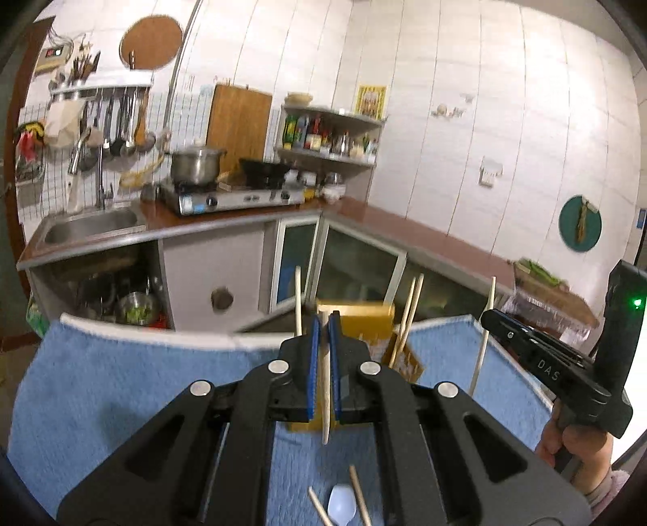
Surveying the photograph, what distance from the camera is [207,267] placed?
3.459ft

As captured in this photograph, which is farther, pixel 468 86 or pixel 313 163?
pixel 313 163

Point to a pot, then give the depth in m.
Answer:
(198, 166), 0.938 m

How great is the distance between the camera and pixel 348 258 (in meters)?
1.392

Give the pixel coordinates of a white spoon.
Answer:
(342, 506)

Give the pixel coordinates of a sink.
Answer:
(93, 223)

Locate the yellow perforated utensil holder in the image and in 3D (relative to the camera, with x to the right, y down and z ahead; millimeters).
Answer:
[364, 320], at (51, 77, 300)

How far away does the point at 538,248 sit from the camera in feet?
3.616

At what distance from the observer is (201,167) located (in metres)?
0.950

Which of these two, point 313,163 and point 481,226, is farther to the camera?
point 313,163

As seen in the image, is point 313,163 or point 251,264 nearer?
point 251,264

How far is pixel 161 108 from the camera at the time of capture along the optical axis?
36.96 inches

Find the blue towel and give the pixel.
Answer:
(121,384)

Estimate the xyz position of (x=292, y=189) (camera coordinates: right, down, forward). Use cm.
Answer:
(-16.1, -36.7, 130.8)

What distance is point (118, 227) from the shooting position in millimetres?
705

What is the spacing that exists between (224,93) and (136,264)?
1.075m

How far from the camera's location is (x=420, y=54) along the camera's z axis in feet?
4.109

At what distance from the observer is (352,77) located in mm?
1658

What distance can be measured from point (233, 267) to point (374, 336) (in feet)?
3.277

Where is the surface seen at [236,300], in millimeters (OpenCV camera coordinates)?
(-467, 225, 1280)

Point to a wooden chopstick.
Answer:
[326,405]

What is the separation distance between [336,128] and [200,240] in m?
1.309

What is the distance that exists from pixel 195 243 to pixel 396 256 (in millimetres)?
914
